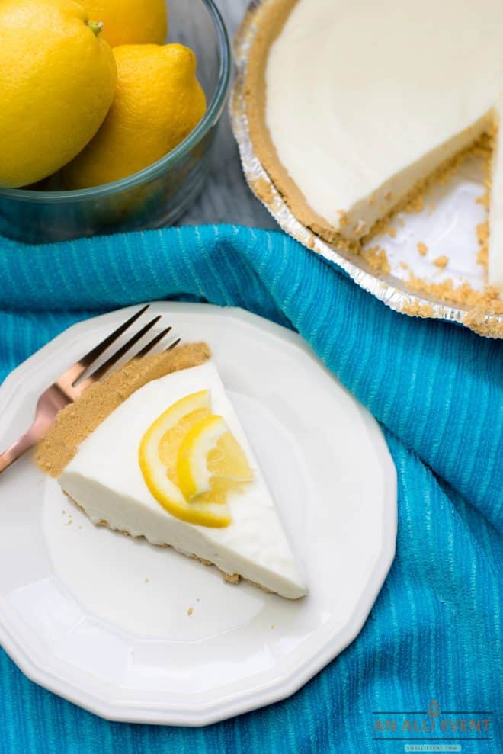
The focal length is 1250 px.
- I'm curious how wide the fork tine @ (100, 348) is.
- Around 4 millimeters, I'd say.
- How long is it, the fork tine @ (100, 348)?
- My estimate is 46 millimeters.
